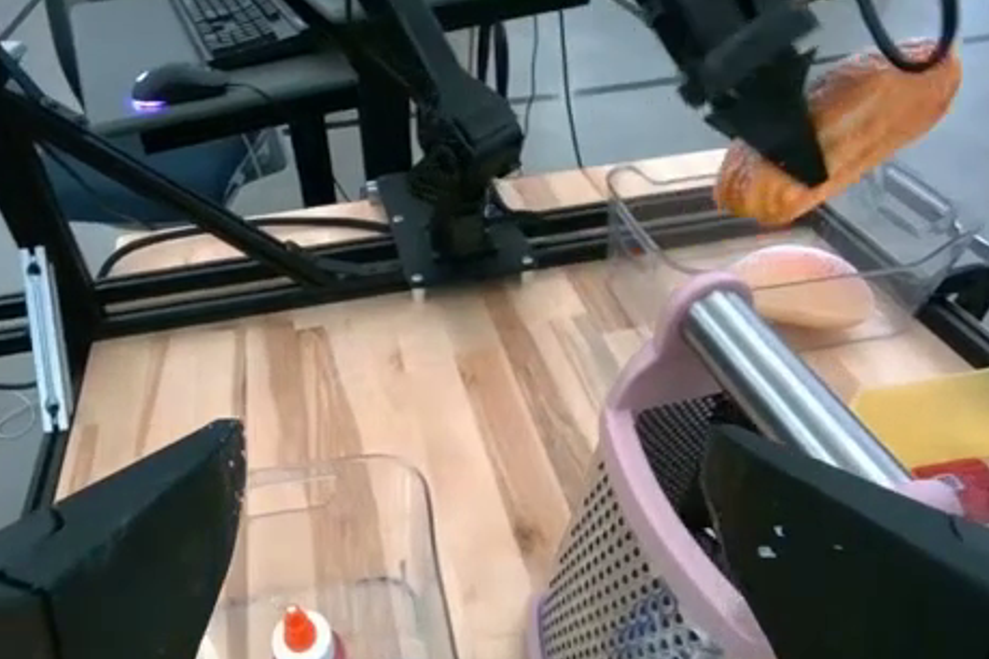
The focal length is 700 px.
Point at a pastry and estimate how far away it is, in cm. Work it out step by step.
Pixel: (886, 97)
Endpoints: (810, 86), (869, 171)
Size in the image = sqrt((869 - 810)^2 + (171 - 86)^2) = 103 px
Physical size: about 6.2 cm
Depth = focal length * physical size / size in the image = 700 * 6.2 / 103 = 42.1 cm
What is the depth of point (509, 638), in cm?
41.6
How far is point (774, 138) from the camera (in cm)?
40.0
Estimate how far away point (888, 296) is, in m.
0.582
